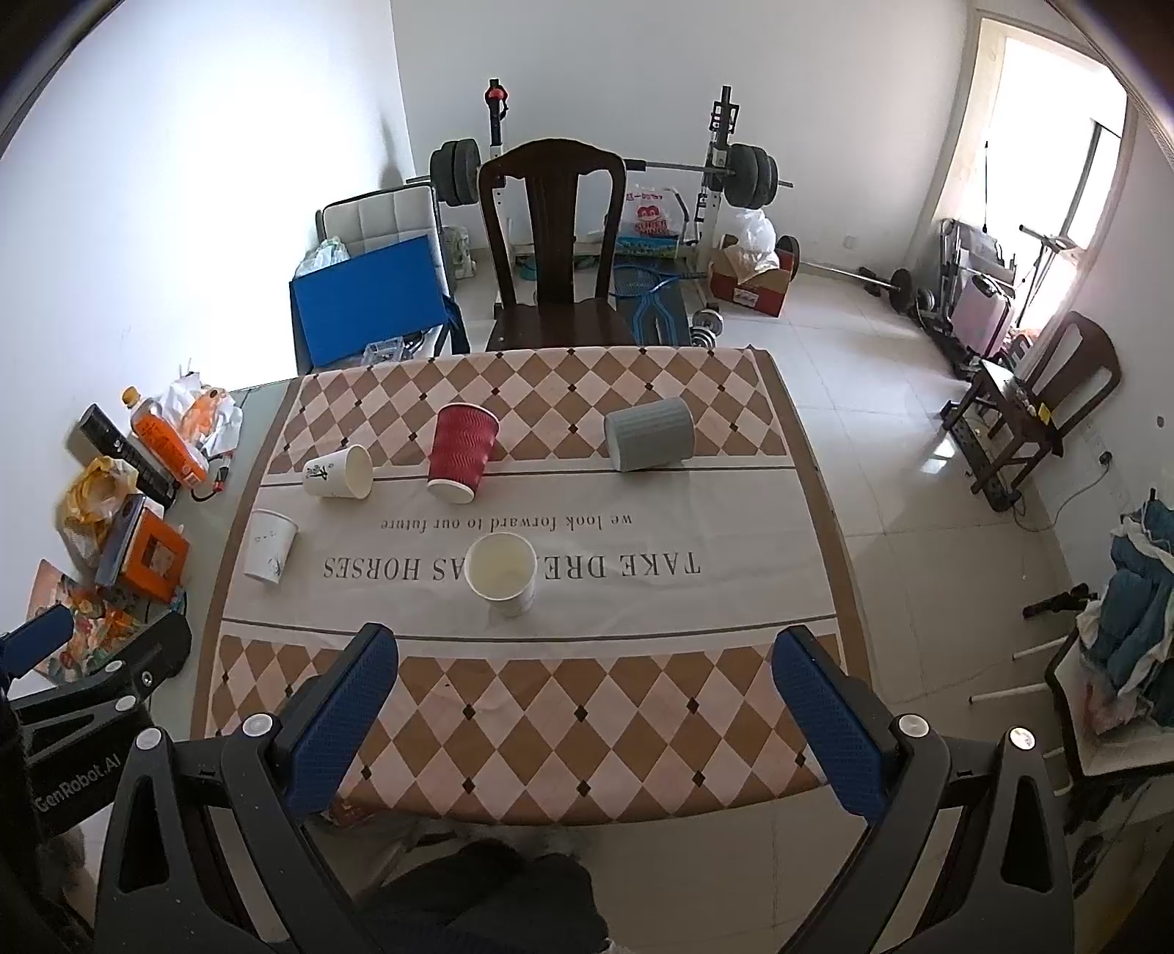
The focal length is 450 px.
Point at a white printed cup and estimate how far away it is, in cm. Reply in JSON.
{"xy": [338, 474], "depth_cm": 53.5}
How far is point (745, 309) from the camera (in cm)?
202.5
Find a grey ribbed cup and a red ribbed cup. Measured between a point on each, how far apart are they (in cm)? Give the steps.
Grey ribbed cup: at (650, 435), depth ~ 55.2 cm
Red ribbed cup: at (461, 453), depth ~ 54.6 cm
Difference across the image ~ 23.4 cm
Depth difference = 55.2 - 54.6 = 0.6 cm
Straight-line distance = sqrt(difference across the image**2 + depth difference**2) = sqrt(23.4**2 + 0.6**2) = 23.4 cm
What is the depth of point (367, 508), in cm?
58.0
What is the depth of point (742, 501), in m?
0.583
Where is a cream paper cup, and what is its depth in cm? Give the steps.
Location: (503, 573)
Edges: (462, 565), (536, 577)
Size in pixels = sqrt((536 - 462)**2 + (577 - 565)**2) = 75 px
True size ~ 7.7 cm
Depth = focal length * true size / size in pixels = 450 * 7.7 / 75 = 46.2 cm
